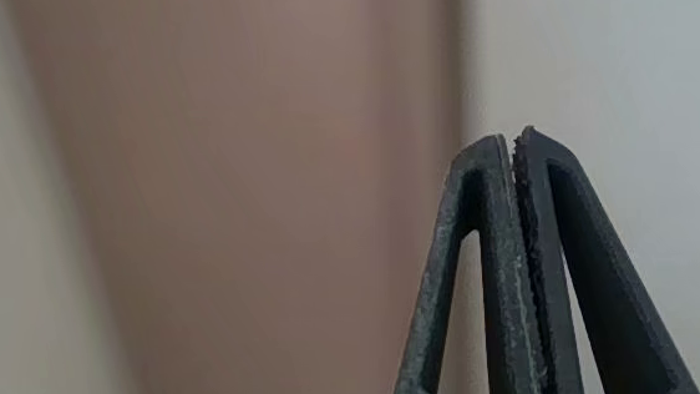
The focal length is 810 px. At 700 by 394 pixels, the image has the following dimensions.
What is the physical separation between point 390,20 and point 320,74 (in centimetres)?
6.6

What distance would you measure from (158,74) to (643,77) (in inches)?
13.90

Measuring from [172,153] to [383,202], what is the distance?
169 millimetres

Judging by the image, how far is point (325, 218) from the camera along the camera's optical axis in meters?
0.681

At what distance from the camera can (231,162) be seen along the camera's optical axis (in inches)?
25.59

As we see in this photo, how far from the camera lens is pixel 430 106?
605 mm

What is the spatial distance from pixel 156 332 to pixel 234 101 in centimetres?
23.4

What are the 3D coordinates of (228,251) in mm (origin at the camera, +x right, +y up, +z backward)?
(-99, -45, -693)

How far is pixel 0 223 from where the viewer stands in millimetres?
483

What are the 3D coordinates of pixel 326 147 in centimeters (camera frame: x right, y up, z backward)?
(-1.7, 3.9, -64.7)

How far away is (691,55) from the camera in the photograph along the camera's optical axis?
0.576 m

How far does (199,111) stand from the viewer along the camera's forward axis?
625 mm

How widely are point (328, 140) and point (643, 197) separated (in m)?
0.257

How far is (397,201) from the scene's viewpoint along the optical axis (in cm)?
66.6

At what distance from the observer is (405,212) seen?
0.667 meters

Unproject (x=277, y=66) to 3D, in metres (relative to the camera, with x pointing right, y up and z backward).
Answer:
(-0.052, 0.096, -0.610)

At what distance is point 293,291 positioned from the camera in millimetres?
719

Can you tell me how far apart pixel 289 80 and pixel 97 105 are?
5.50 inches
